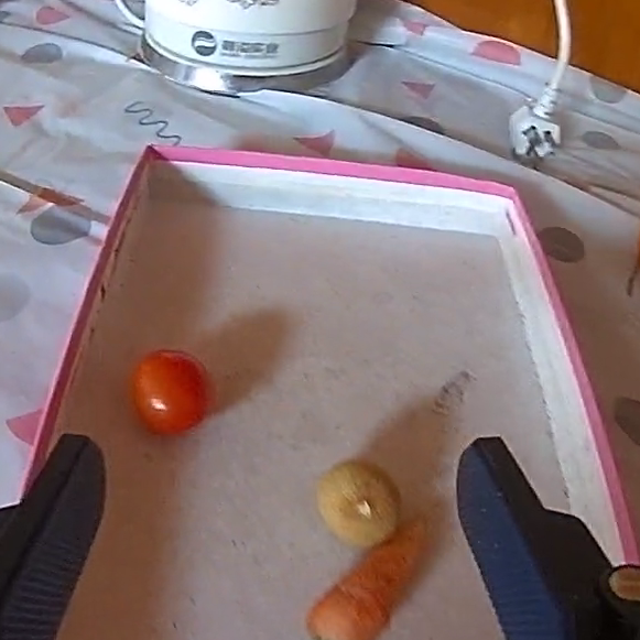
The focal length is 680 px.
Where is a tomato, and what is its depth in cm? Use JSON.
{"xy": [172, 390], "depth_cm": 22.1}
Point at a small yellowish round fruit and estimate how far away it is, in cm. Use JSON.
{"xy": [357, 500], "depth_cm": 19.7}
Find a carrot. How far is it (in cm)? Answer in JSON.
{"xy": [368, 588], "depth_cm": 17.9}
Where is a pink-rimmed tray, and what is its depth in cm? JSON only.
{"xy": [568, 355], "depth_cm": 24.8}
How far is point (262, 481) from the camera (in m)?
0.222
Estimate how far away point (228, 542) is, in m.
0.204
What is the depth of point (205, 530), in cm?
20.7
